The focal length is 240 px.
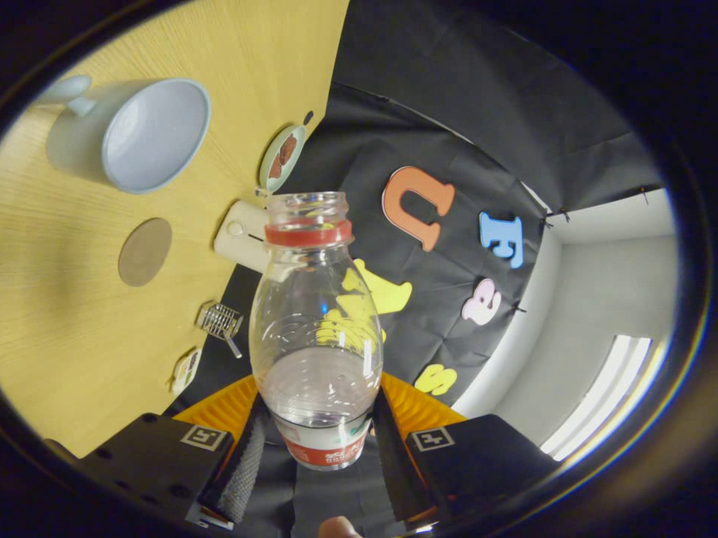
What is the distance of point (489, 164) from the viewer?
1.053 metres

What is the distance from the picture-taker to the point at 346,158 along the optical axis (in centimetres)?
83.8

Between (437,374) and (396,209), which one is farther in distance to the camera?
(437,374)

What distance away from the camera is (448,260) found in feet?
3.430

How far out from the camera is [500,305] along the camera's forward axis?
1.211 metres

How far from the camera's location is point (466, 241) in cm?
107.1

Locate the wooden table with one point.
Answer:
(59,314)

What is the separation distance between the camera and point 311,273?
0.089m

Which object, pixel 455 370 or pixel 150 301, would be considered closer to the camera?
pixel 150 301

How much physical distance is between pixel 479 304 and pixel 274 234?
1269mm

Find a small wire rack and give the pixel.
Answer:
[221, 321]

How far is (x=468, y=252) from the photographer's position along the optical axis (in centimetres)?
108.4

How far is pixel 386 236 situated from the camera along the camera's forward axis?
926mm

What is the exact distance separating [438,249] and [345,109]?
790mm

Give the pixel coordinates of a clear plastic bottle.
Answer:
[313, 329]

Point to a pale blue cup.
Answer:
(149, 134)

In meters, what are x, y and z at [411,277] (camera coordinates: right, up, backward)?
(0.217, -0.039, -0.991)

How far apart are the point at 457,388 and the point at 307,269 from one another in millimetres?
1502

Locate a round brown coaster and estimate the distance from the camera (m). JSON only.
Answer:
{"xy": [144, 252], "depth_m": 0.227}

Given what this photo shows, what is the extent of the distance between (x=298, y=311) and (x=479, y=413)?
1997 millimetres

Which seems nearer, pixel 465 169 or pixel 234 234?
pixel 234 234

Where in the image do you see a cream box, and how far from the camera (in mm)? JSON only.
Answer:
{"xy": [242, 235], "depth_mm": 413}

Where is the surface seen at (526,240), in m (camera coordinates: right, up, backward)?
(1.035, 0.203, -1.231)
